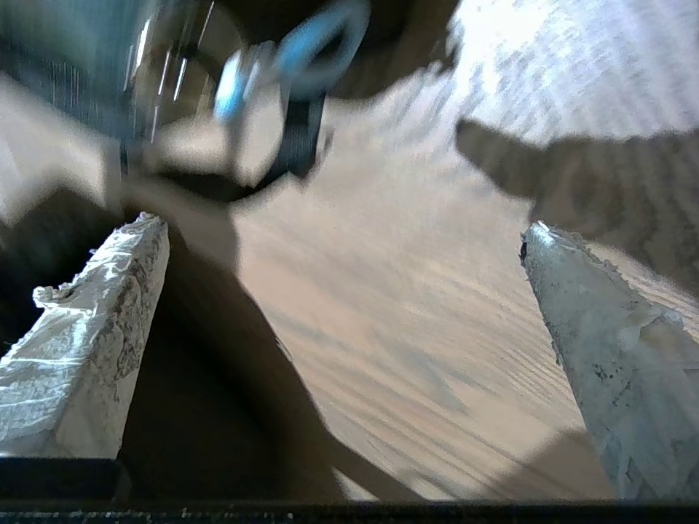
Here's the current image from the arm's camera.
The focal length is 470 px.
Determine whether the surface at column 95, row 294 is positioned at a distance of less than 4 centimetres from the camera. no
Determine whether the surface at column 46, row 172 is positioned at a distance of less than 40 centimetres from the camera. no
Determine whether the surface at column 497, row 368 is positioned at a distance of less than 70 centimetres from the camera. yes
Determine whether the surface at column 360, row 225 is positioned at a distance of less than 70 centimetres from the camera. yes
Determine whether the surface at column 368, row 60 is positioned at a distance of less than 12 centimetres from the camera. no
